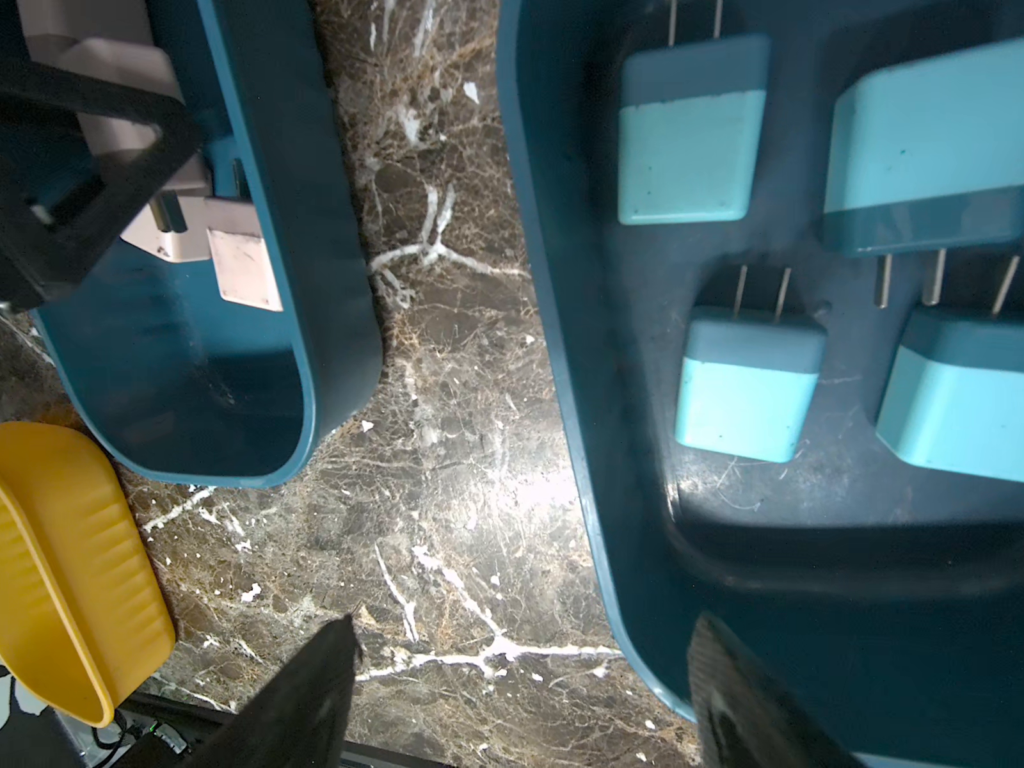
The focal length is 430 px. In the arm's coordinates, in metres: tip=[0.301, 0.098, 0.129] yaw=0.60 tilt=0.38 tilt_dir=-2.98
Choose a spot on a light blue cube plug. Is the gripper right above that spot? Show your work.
Light blue cube plug: at (694, 89)
Where the gripper would land: (571, 511)
Error right in the picture ≈ 0.023 m
Error up in the picture ≈ 0.119 m
Picture right, in the arm's axes = (cos(yaw), sin(yaw)) = (cos(0.60), sin(0.60)) = (0.825, 0.565)
Picture up, in the arm's axes = (-sin(yaw), cos(yaw)) = (-0.565, 0.825)
Move = error right * picture right + error up * picture up = 0.023 * (0.825, 0.565) + 0.119 * (-0.565, 0.825) = (-0.048, 0.111) m
Target = tip + move = (0.301, 0.098) + (-0.048, 0.111) = (0.253, 0.209) m
Distance to move = sqrt((-0.048)^2 + 0.111^2) = 0.121 m
Lined up (within 0.02 m)? 0.121 >= 0.02, so no
